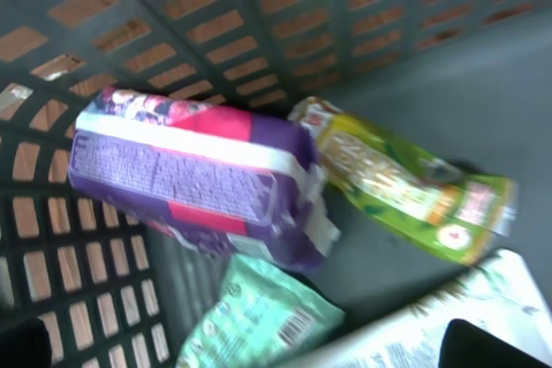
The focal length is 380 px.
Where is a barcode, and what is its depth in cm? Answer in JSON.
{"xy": [296, 328], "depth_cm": 25.2}
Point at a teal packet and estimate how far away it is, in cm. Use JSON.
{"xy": [271, 318], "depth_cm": 25.7}
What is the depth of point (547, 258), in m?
0.229
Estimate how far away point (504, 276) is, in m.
0.224
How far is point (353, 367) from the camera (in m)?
0.231
